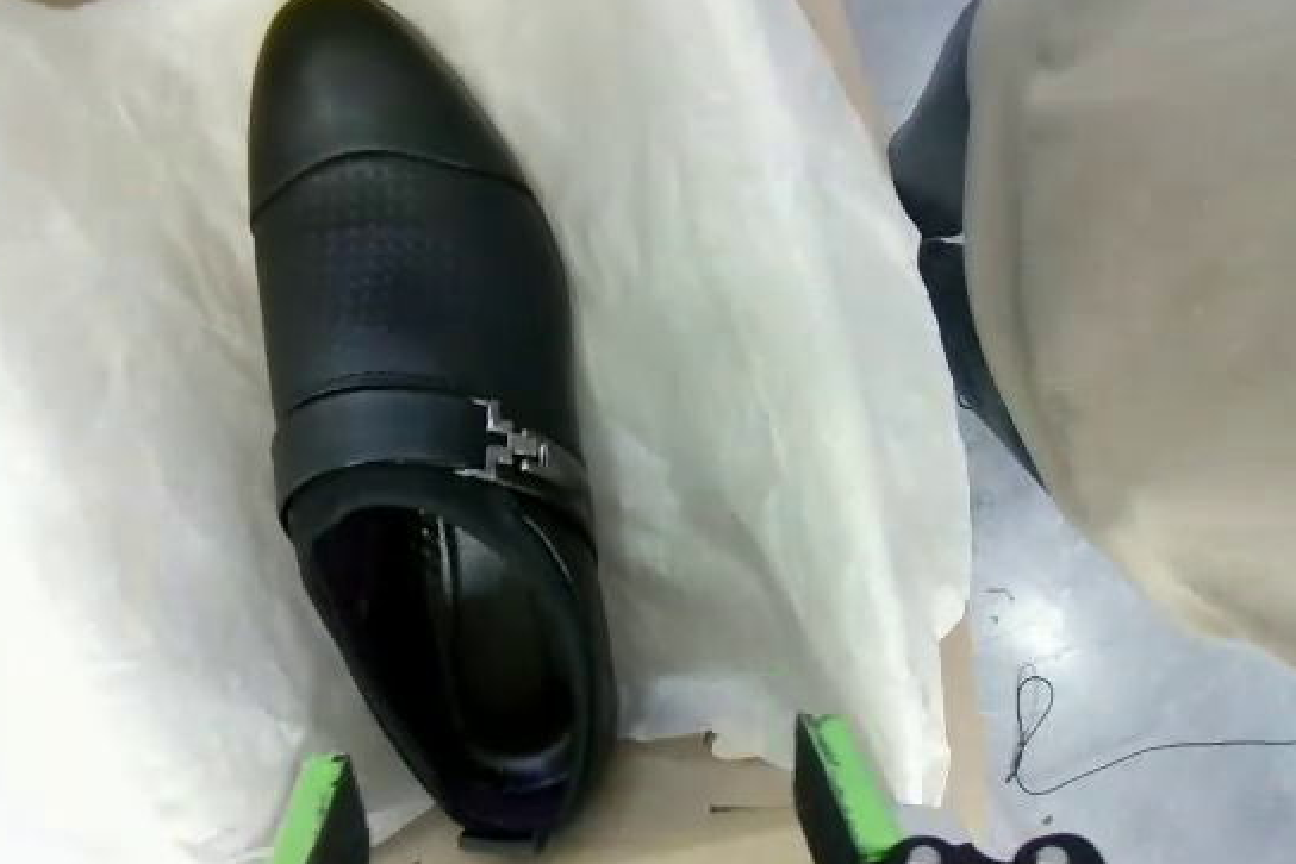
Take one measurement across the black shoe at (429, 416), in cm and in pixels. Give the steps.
Real size ≈ 8.5 cm
Edge pixels: (277, 435), (573, 400)
Size in the image = √((573 - 277)² + (435 - 400)²) = 298 px
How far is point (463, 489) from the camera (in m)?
0.21
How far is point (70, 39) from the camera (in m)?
0.23
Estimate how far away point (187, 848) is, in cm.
21.8
